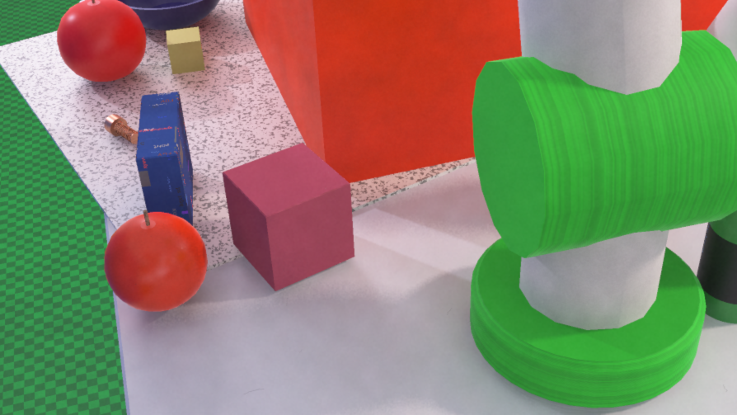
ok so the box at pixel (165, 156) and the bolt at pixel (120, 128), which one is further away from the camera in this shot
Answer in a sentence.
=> In terms of distance to the camera, between the box at pixel (165, 156) and the bolt at pixel (120, 128) the larger belongs to the bolt.
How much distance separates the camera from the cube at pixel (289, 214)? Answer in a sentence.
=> In camera coordinates, the cube at pixel (289, 214) has a depth of 56.5 cm.
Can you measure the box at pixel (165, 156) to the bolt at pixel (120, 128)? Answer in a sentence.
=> The actual distance between the box at pixel (165, 156) and the bolt at pixel (120, 128) is close to 15.7 cm.
